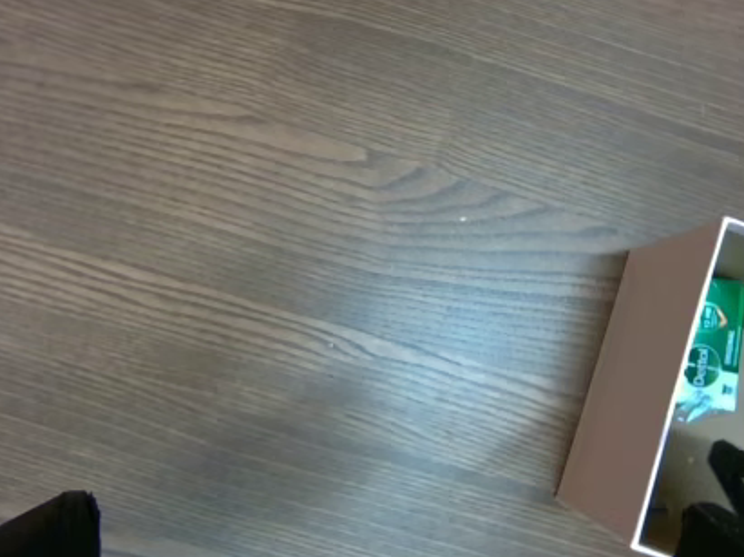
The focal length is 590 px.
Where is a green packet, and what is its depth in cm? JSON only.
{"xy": [706, 384], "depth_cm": 38.7}
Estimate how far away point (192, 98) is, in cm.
39.7
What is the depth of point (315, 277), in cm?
39.6
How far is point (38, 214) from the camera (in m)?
0.380
